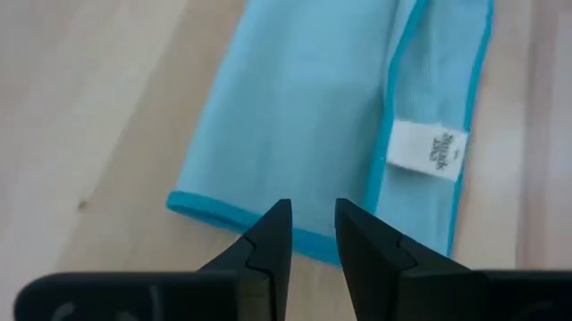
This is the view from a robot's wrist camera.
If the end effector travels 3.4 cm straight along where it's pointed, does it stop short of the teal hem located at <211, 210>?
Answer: no
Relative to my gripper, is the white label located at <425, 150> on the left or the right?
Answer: right
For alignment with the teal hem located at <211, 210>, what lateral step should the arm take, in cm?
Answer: left 4.6 cm
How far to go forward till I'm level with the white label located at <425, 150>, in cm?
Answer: approximately 7.2 cm
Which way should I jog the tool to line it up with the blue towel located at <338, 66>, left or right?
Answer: right
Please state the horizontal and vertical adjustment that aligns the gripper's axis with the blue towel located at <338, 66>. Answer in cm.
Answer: right 2.0 cm / up 5.1 cm
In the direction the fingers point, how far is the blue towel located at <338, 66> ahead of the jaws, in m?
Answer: approximately 0.088 m
